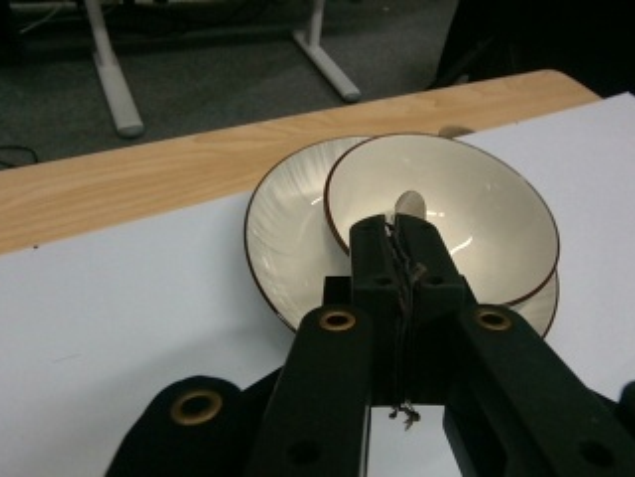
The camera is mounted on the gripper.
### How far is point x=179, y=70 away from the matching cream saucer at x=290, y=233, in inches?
59.6

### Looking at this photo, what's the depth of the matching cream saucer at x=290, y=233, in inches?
10.3

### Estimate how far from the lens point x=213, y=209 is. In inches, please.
11.2

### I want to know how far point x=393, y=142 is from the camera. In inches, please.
9.1

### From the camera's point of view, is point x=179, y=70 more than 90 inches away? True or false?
False.

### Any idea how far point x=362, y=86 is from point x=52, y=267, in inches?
60.9

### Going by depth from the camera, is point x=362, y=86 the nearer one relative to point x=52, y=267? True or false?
False.

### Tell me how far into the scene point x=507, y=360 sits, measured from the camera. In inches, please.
2.4

